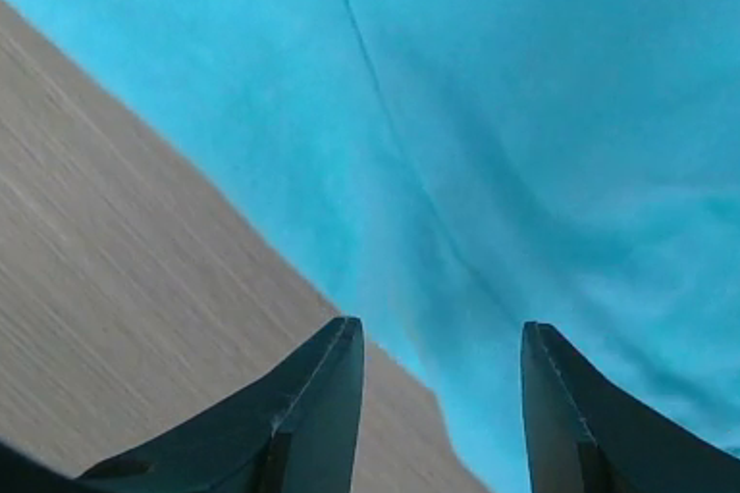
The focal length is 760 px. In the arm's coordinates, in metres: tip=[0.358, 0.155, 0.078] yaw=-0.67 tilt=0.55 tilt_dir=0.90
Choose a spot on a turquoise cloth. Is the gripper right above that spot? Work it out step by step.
Turquoise cloth: at (683, 76)
Where the gripper would land: (440, 250)
Offset right in the picture ≈ 0.058 m
Offset up in the picture ≈ 0.047 m
Picture right, in the arm's axes = (cos(yaw), sin(yaw)) = (cos(-0.67), sin(-0.67)) = (0.784, -0.621)
Picture up, in the arm's axes = (-sin(yaw), cos(yaw)) = (0.621, 0.784)
Move = offset right × picture right + offset up × picture up = 0.058 × (0.784, -0.621) + 0.047 × (0.621, 0.784) = (0.075, 0.001) m
Target = tip + move = (0.358, 0.155) + (0.075, 0.001) = (0.433, 0.156) m
Length of the move = √(0.075² + 0.001²) = 0.075 m
Lined up (within 0.02 m)? 0.075 ≥ 0.02, so no
